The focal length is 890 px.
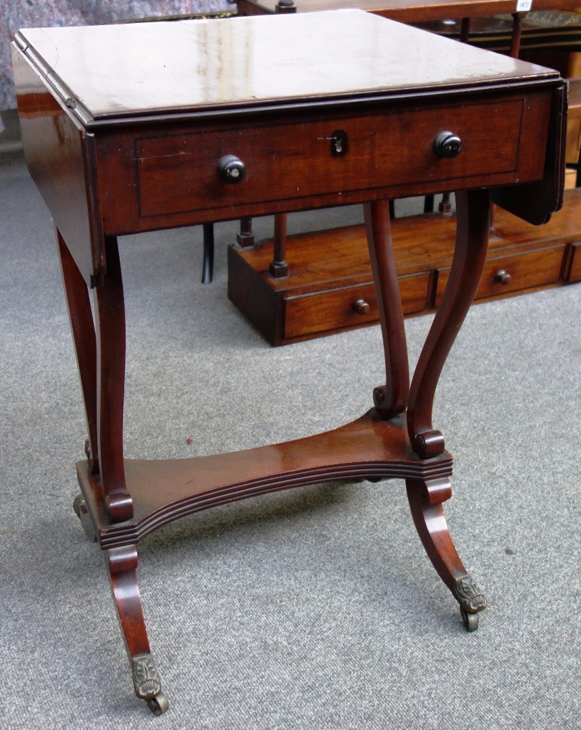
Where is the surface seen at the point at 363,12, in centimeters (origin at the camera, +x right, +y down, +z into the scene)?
(13, -63, 159)

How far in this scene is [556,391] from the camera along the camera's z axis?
2.20 m

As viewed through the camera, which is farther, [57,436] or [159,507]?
[57,436]

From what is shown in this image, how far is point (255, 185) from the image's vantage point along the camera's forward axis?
3.61 ft

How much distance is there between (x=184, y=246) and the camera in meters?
2.94

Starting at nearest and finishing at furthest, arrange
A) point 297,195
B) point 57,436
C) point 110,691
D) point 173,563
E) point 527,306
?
point 297,195 < point 110,691 < point 173,563 < point 57,436 < point 527,306

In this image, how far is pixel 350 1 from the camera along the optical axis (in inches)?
87.9

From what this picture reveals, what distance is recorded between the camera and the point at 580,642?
1.46 metres

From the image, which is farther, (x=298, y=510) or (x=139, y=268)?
(x=139, y=268)

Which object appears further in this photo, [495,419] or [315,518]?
[495,419]

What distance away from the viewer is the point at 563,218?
2.79 m

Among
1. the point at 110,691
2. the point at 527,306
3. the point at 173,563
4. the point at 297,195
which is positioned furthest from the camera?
the point at 527,306

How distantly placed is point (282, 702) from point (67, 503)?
2.11 ft

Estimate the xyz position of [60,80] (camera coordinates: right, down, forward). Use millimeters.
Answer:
(-290, -358, 1117)

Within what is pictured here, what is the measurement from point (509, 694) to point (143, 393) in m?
1.13

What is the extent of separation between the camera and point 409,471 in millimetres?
1562

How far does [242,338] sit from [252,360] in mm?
129

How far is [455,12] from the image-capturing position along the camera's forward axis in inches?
88.9

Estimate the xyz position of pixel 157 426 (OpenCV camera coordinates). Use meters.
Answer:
(-0.30, 0.14, 2.01)

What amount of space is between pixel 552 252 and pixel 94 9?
70.8 inches

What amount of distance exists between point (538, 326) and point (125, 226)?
67.2 inches

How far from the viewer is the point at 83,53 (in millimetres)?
1257

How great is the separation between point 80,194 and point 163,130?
0.13 meters
